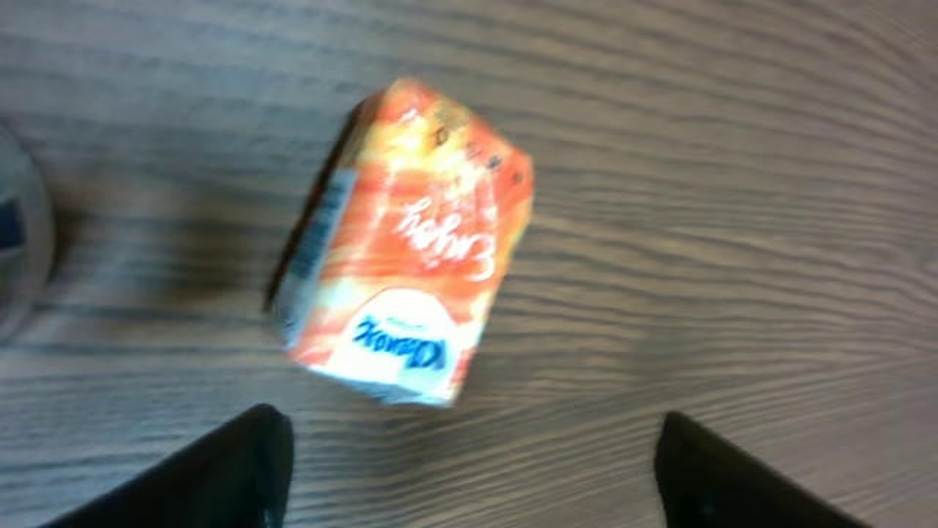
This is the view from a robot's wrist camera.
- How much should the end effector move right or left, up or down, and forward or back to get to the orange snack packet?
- 0.012 m to the left, 0.030 m up and 0.045 m forward.
